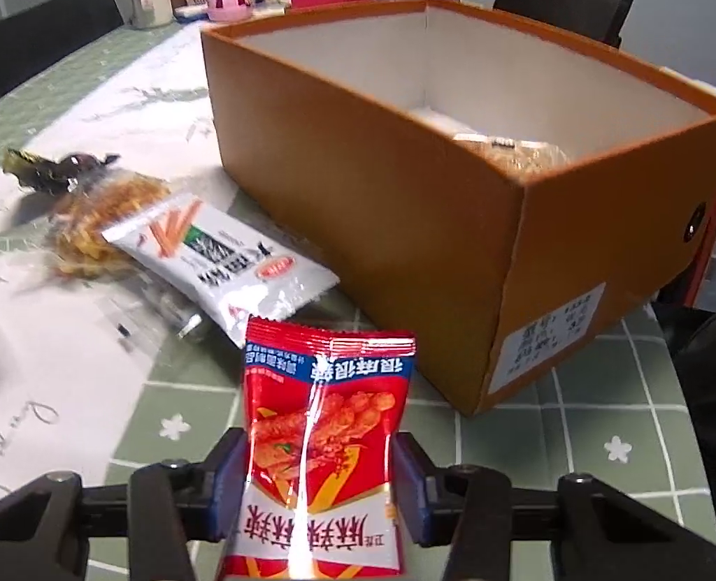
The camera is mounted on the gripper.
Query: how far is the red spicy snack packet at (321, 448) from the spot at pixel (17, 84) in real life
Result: 38.2 inches
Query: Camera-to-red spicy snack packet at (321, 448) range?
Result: 5.4 inches
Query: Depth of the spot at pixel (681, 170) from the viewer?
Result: 8.1 inches
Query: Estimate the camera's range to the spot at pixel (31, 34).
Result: 30.8 inches
